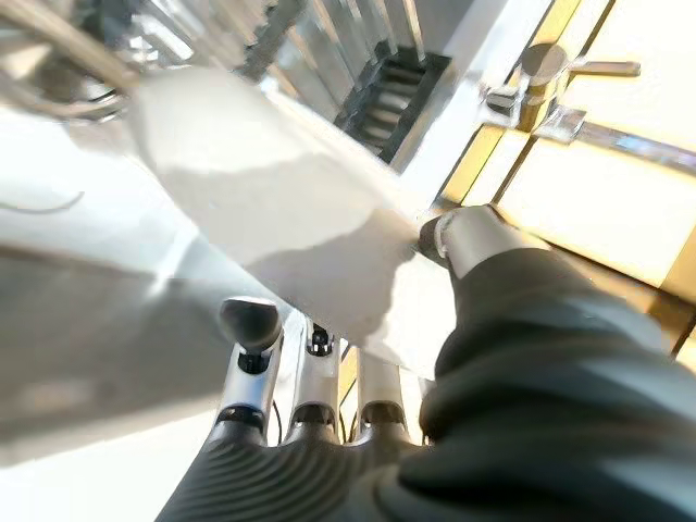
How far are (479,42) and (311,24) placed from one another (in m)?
0.170

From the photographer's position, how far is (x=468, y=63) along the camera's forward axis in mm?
335

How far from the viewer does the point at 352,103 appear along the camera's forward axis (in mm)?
326

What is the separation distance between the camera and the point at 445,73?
0.314 metres

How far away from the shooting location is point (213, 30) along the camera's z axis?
210 millimetres

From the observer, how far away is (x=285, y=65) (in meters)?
0.273

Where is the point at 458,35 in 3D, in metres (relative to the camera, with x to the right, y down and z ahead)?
(0.110, -0.230, 0.329)

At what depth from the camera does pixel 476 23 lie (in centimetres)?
33.0

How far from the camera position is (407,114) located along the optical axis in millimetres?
308

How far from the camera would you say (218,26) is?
210 millimetres

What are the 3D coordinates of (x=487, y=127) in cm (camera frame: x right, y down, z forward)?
(17.3, -17.2, 41.0)
